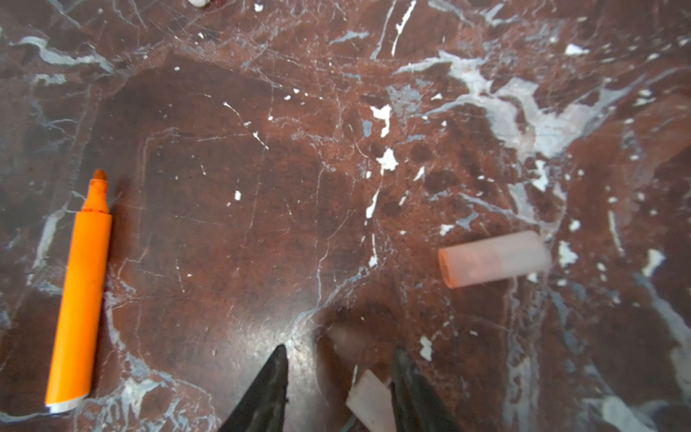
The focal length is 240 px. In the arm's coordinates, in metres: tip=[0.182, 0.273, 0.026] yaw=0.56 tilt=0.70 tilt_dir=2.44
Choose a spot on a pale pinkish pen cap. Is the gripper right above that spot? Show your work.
Pale pinkish pen cap: pixel (488, 260)
Where the gripper would land: (343, 343)
Error right in the image: about 0.063 m
Error up in the image: about 0.035 m
Image right, in the arm's axes = (cos(yaw), sin(yaw)) = (cos(0.56), sin(0.56)) = (0.847, 0.531)
Image up, in the arm's axes = (-sin(yaw), cos(yaw)) = (-0.531, 0.847)
Move = error right * image right + error up * image up = 0.063 * (0.847, 0.531) + 0.035 * (-0.531, 0.847) = (0.035, 0.063) m
New position = tip + move = (0.182, 0.273) + (0.035, 0.063) = (0.217, 0.336) m
Length of the move = sqrt(0.035^2 + 0.063^2) = 0.072 m
Lined up (within 0.02 m)? 0.072 >= 0.02, so no
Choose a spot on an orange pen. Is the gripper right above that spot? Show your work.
Orange pen: pixel (82, 293)
Where the gripper would land: (343, 343)
Error right in the image: about -0.144 m
Error up in the image: about 0.019 m
Image right, in the arm's axes = (cos(yaw), sin(yaw)) = (cos(0.56), sin(0.56)) = (0.847, 0.531)
Image up, in the arm's axes = (-sin(yaw), cos(yaw)) = (-0.531, 0.847)
Move = error right * image right + error up * image up = -0.144 * (0.847, 0.531) + 0.019 * (-0.531, 0.847) = (-0.132, -0.060) m
New position = tip + move = (0.182, 0.273) + (-0.132, -0.060) = (0.050, 0.213) m
Length of the move = sqrt((-0.132)^2 + (-0.060)^2) = 0.145 m
Lined up (within 0.02 m)? 0.145 >= 0.02, so no
